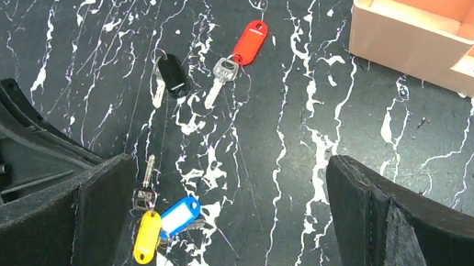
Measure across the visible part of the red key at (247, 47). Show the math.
True size: about 4.8 cm
Opposite edges: (238, 63), (263, 21)
Apparent size = sqrt((263 - 238)^2 + (63 - 21)^2) = 49 px
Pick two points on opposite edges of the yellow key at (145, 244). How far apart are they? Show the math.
True size: about 4.8 cm
Opposite edges: (141, 264), (154, 212)
Apparent size = sqrt((154 - 141)^2 + (264 - 212)^2) = 54 px
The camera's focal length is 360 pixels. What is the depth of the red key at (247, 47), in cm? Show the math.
Distance from the camera = focal length * true size / apparent size = 360 * 4.8 / 49 = 35.3 cm
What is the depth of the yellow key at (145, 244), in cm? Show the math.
Distance from the camera = focal length * true size / apparent size = 360 * 4.8 / 54 = 32.0 cm
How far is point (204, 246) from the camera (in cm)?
32.5
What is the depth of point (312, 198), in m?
0.313
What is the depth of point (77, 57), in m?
0.396
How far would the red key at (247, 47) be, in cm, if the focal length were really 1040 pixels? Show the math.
Distance from the camera = focal length * true size / apparent size = 1040 * 4.8 / 49 = 101.9 cm
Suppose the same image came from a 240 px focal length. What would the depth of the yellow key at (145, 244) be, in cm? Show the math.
Distance from the camera = focal length * true size / apparent size = 240 * 4.8 / 54 = 21.3 cm
